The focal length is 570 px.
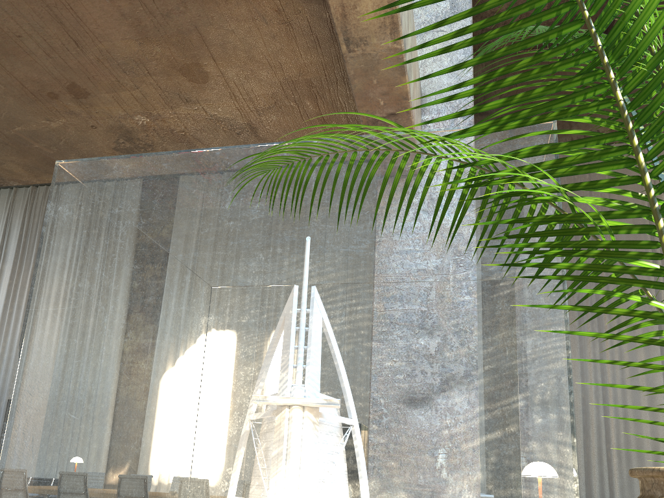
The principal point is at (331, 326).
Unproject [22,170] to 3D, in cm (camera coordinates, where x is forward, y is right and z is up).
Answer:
(556, -302, 152)

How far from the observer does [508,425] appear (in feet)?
198

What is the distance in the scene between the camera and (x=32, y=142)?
16.6 ft

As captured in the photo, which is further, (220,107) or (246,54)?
(220,107)

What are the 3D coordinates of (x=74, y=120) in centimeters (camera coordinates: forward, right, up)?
(473, -213, 170)

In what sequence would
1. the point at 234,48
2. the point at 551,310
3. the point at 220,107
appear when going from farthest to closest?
the point at 551,310 → the point at 220,107 → the point at 234,48

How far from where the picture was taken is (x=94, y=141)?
500cm

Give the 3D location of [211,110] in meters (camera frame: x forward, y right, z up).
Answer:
(4.50, -0.95, 1.70)

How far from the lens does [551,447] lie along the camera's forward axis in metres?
48.2

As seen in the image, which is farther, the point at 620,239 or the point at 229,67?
the point at 620,239

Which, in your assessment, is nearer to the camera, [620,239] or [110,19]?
[110,19]

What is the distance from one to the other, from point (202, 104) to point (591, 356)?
9.94m

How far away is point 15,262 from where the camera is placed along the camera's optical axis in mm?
15572

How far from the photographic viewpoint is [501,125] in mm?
396

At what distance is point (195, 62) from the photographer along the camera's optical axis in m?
3.98

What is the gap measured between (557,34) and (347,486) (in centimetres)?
3639

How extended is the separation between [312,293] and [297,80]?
3333cm

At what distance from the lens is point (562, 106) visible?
37 centimetres

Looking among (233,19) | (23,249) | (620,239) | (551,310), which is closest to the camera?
(233,19)

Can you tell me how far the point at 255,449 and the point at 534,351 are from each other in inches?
1027

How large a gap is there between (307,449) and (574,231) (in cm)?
3565

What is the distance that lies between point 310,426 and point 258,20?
3429 centimetres

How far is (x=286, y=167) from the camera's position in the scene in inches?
21.7
